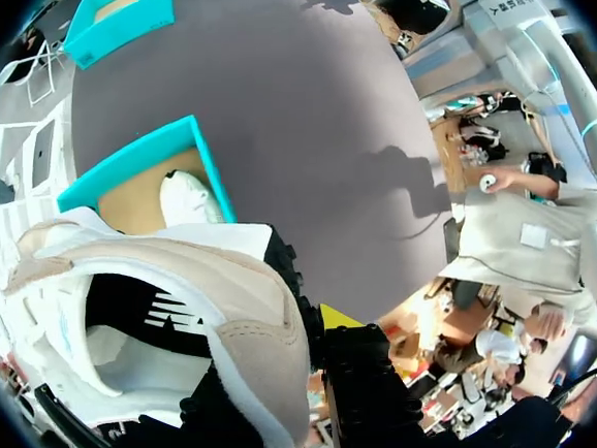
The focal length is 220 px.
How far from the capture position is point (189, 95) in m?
0.370

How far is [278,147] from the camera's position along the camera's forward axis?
1.442 feet

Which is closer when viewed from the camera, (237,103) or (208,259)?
(208,259)

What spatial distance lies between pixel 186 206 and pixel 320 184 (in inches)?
11.16

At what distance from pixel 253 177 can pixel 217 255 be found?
0.367 metres

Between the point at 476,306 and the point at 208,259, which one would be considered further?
the point at 476,306

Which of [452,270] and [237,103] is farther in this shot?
[452,270]

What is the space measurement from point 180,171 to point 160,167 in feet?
0.259

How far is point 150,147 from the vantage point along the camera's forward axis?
27.3 centimetres

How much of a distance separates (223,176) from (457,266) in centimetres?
85.3

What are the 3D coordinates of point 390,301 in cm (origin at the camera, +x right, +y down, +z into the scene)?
(27.0, 22.9, 57.2)

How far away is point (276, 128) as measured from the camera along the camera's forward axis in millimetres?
434

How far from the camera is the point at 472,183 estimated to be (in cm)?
166.8

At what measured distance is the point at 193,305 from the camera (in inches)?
2.47

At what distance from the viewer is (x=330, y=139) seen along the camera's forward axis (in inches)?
18.56

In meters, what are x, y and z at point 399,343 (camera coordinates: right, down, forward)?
(0.764, 0.914, 1.363)

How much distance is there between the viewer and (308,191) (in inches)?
18.43
